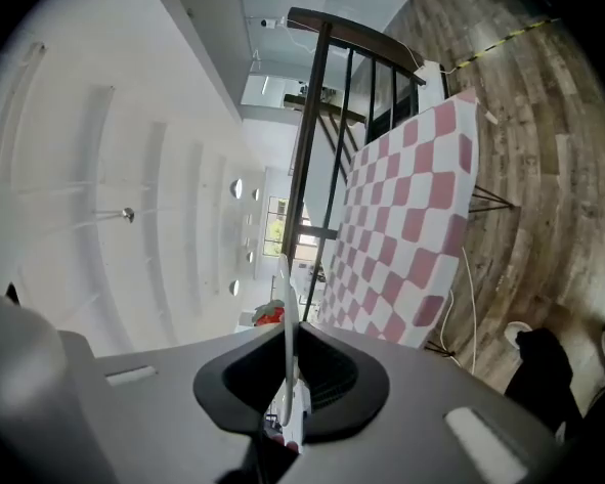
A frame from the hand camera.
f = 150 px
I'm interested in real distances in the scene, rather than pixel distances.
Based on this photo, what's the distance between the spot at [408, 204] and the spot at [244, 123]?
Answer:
approx. 3.831 metres
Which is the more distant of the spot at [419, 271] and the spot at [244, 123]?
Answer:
the spot at [244, 123]
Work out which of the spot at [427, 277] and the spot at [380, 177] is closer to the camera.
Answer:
the spot at [427, 277]
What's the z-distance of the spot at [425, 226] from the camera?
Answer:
approx. 0.313 metres
